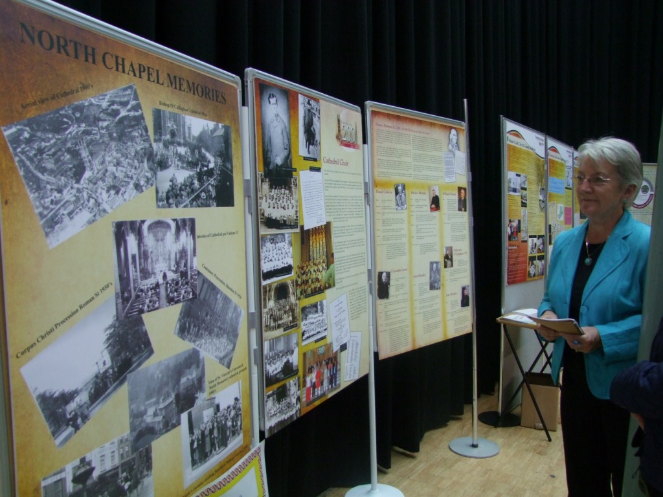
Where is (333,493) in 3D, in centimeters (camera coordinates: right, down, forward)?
(1, 121, 254)

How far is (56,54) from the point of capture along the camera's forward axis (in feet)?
3.22

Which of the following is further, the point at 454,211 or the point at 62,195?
the point at 454,211

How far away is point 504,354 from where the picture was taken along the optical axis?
332 cm

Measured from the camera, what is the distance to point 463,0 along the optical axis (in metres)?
3.60

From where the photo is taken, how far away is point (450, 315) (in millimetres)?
2654

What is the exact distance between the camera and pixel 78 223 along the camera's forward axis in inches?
39.9

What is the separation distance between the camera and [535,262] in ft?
11.7

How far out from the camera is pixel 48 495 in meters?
0.97

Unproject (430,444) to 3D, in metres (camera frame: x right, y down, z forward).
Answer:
(0.61, 1.19, 3.14)

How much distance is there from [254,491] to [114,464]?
17.7 inches

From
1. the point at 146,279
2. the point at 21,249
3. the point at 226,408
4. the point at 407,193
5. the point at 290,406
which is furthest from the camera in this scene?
the point at 407,193

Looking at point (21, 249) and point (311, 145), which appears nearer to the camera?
point (21, 249)

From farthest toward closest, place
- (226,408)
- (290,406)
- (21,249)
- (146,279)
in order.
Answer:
(290,406)
(226,408)
(146,279)
(21,249)

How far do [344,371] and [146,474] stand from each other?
0.98 meters

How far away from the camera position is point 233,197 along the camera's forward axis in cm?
144

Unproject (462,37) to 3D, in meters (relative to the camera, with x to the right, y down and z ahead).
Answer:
(0.92, -1.49, 3.63)

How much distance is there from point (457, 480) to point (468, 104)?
253cm

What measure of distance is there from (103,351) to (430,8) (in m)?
2.91

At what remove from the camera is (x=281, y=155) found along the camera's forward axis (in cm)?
163

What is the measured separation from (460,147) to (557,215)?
5.48ft

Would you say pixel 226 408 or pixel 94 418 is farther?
pixel 226 408

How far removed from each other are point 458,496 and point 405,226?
1326 mm
